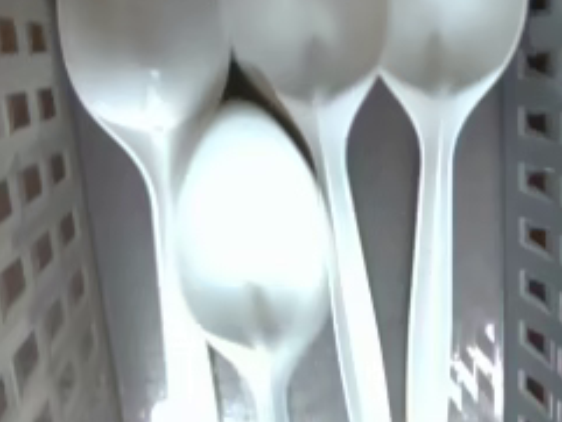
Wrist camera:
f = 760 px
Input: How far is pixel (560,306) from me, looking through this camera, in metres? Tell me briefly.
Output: Somewhere near 0.169 m.
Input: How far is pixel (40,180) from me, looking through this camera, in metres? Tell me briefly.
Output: Somewhere near 0.151 m.
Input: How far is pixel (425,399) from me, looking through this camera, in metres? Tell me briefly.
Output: Somewhere near 0.203 m.
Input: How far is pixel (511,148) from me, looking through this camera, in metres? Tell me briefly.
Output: Somewhere near 0.185 m.
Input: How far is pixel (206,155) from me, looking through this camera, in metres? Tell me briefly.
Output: Somewhere near 0.163 m.
